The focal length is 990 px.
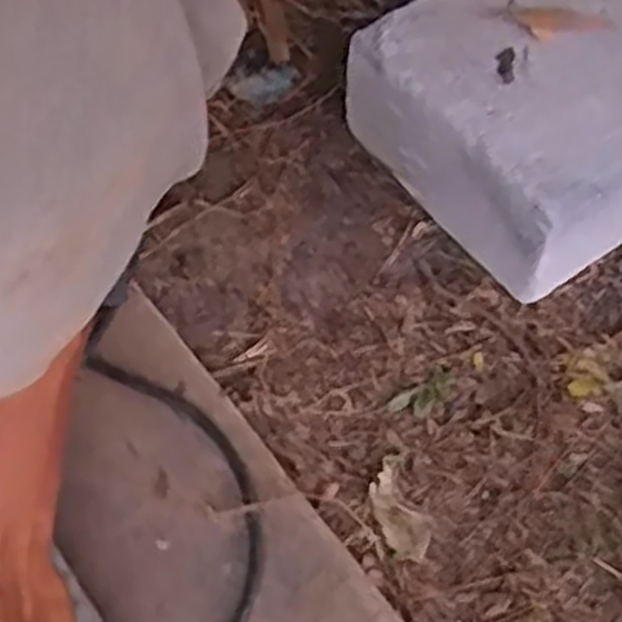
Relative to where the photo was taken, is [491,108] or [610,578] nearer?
[610,578]

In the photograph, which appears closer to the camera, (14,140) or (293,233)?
(14,140)

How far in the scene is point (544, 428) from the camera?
587 millimetres

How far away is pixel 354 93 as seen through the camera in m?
0.68

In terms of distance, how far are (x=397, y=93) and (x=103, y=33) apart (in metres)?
0.50

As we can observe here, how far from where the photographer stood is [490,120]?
1.992ft

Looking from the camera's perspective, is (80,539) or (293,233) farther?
(293,233)

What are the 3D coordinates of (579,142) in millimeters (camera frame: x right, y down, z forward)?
(163, -102, 592)

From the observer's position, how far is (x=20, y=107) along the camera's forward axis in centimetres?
14.9

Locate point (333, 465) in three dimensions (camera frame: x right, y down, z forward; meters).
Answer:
(0.013, 0.089, 0.573)

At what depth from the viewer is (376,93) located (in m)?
0.66

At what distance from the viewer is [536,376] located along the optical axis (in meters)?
0.61

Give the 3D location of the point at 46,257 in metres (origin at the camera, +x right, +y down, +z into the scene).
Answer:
(-0.049, -0.010, 0.188)

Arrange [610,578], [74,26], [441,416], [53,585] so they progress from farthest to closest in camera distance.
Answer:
[441,416], [610,578], [53,585], [74,26]

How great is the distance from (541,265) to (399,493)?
167 mm

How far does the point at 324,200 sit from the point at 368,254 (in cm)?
5.2

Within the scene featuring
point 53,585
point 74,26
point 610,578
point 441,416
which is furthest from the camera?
point 441,416

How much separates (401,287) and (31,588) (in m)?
0.31

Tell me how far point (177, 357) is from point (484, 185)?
21.4 centimetres

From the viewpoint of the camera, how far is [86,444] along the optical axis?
1.859ft

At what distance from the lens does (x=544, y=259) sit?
0.60 m

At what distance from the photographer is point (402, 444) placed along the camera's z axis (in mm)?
582

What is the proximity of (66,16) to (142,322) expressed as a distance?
1.562 feet
